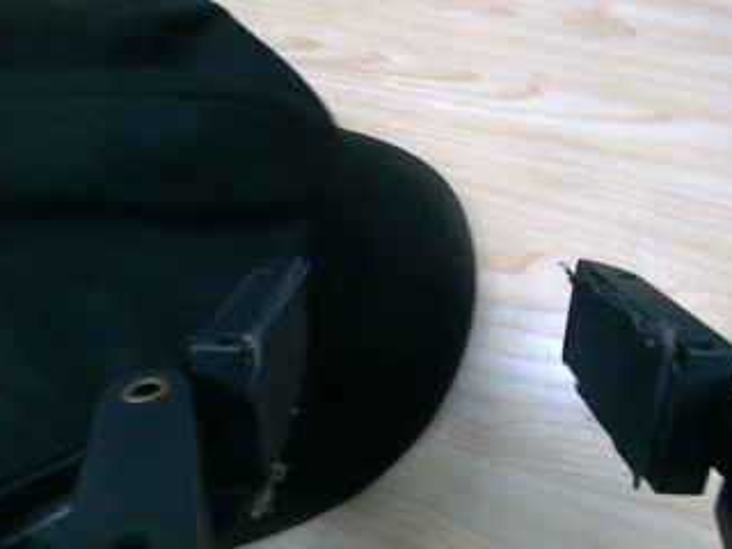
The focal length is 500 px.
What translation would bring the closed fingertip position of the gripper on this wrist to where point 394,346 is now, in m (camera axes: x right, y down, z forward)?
(-0.002, 0.023, 0.089)

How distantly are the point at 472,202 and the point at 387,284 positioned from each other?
0.190 feet

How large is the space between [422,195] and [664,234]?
10.8cm

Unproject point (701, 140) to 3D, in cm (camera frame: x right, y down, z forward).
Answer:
(15.9, -6.4, 22.7)

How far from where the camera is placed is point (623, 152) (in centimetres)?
22.7

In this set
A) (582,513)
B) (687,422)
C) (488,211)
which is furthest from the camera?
(488,211)

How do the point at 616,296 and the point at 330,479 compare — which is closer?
the point at 616,296

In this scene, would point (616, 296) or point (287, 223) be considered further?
point (287, 223)

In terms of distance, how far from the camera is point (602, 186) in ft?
0.728

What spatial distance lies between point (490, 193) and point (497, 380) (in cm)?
8.5

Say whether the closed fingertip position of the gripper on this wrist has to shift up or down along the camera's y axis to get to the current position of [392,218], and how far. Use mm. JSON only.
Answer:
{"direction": "up", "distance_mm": 30}

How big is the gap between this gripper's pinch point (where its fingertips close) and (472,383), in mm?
103

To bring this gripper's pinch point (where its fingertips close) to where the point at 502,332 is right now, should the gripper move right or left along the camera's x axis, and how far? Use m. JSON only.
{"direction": "right", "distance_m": 0.044}

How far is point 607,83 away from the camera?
0.801ft

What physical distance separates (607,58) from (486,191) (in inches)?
4.13

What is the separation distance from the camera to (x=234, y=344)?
0.069m

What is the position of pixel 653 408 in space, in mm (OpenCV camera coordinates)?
(42, 20, 71)

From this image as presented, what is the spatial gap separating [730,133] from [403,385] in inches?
7.75

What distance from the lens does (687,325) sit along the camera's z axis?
2.82 inches

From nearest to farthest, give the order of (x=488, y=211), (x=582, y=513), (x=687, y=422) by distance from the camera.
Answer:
(x=687, y=422) → (x=582, y=513) → (x=488, y=211)

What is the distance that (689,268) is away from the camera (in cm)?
20.7

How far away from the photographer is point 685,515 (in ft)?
0.585

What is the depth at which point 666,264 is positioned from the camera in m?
0.208

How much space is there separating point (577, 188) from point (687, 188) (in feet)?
0.162

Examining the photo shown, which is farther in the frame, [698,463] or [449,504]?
[449,504]

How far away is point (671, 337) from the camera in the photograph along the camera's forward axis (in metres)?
0.070

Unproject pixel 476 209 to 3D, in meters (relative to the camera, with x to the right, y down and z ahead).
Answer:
(0.051, -0.030, 0.225)
